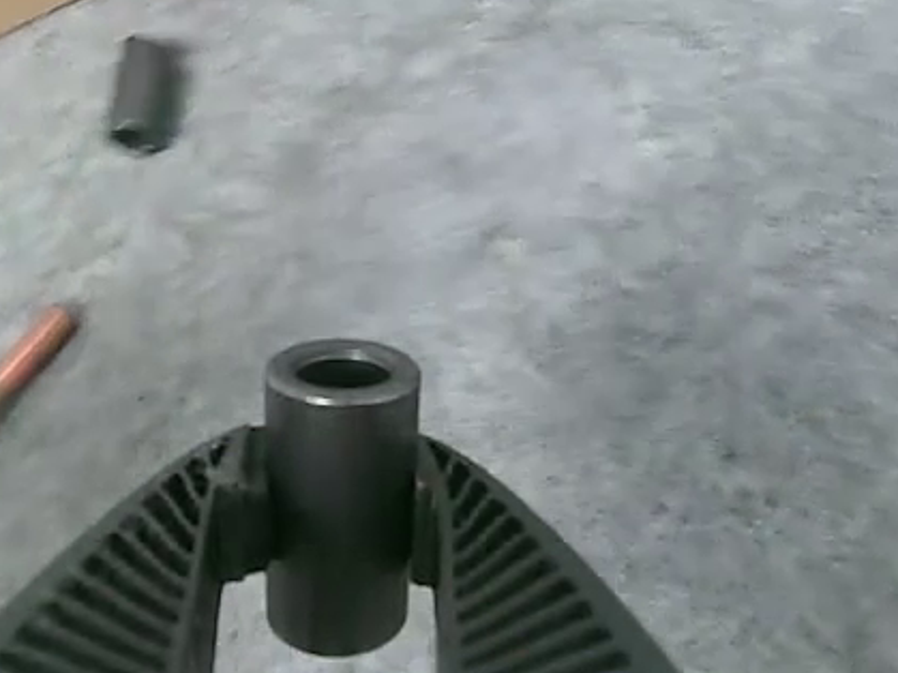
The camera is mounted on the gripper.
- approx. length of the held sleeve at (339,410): 0.04 metres
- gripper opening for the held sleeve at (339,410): 0.02 metres
